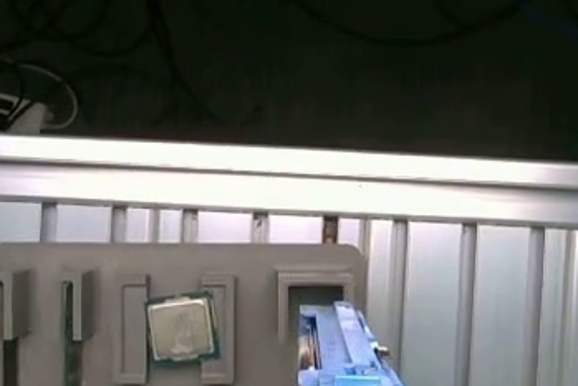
open gripper how much for the processor chip? Use centimetres. A rough figure will do. Return JSON.
Answer:
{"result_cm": 4}
Work out how far the processor chip is from the camera's viewpoint. Use centimetres. A rough figure will do. Return JSON.
Answer:
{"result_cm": 35}
